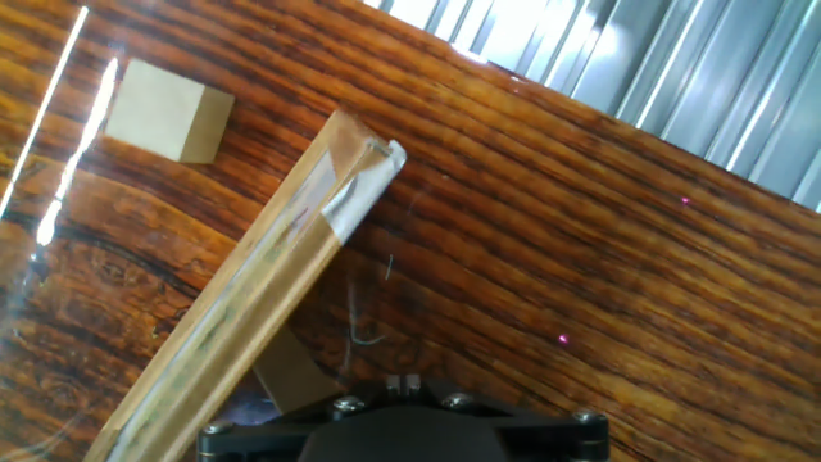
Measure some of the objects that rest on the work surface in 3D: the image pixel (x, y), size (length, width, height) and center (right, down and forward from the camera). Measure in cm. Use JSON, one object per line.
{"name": "beige wooden block", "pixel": [155, 109], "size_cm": [6.4, 5.8, 6.1], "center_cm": [-17.7, -8.7, 44.4]}

